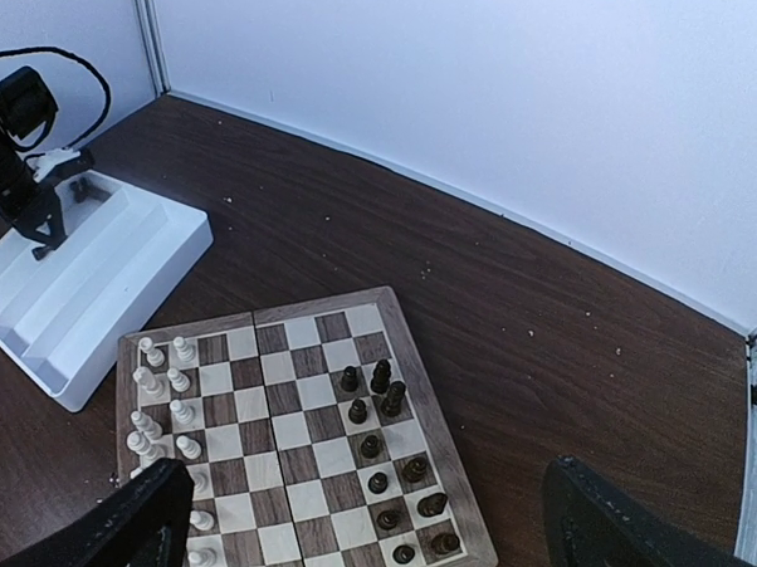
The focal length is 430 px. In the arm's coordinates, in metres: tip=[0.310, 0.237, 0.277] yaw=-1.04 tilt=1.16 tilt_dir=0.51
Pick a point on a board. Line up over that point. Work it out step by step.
Board: pixel (288, 498)
Spot straight below the gripper: (354, 553)
Error right in the picture: about -0.051 m
Error up in the picture: about 0.044 m
Picture right, in the arm's axes = (cos(yaw), sin(yaw)) = (cos(-1.04), sin(-1.04)) = (0.506, -0.862)
Picture up, in the arm's axes = (-sin(yaw), cos(yaw)) = (0.862, 0.506)
Move = error right * picture right + error up * picture up = -0.051 * (0.506, -0.862) + 0.044 * (0.862, 0.506) = (0.012, 0.066) m
New position = tip + move = (0.310, 0.237) + (0.012, 0.066) = (0.322, 0.303) m
Distance to move = sqrt(0.012^2 + 0.066^2) = 0.067 m
Already lined up (within 0.02 m)? 0.067 >= 0.02, so no
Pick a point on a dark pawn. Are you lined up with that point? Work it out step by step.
Dark pawn: pixel (359, 415)
Spot straight below the gripper: (354, 553)
Error right in the picture: about 0.004 m
Error up in the picture: about 0.112 m
Picture right, in the arm's axes = (cos(yaw), sin(yaw)) = (cos(-1.04), sin(-1.04)) = (0.506, -0.862)
Picture up, in the arm's axes = (-sin(yaw), cos(yaw)) = (0.862, 0.506)
Move = error right * picture right + error up * picture up = 0.004 * (0.506, -0.862) + 0.112 * (0.862, 0.506) = (0.099, 0.053) m
New position = tip + move = (0.310, 0.237) + (0.099, 0.053) = (0.409, 0.290) m
Distance to move = sqrt(0.099^2 + 0.053^2) = 0.112 m
Lined up (within 0.02 m)? 0.112 >= 0.02, so no
